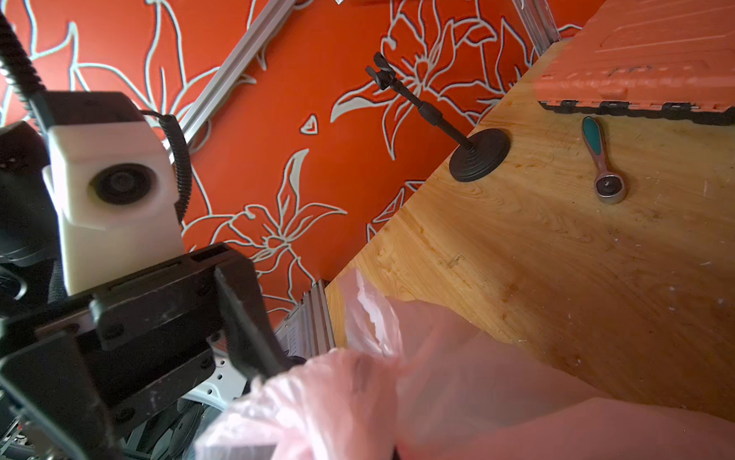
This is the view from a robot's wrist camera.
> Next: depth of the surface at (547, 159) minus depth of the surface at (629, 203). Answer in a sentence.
In this image, the surface at (547, 159) is behind the surface at (629, 203) by roughly 11.1 cm.
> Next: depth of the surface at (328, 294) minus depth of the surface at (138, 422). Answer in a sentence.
In this image, the surface at (328, 294) is behind the surface at (138, 422) by roughly 55.9 cm.
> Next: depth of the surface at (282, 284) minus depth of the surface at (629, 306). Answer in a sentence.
In this image, the surface at (282, 284) is behind the surface at (629, 306) by roughly 42.9 cm.
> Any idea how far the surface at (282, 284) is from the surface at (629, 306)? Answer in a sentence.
Taking depth into account, the surface at (282, 284) and the surface at (629, 306) are 63.9 cm apart.
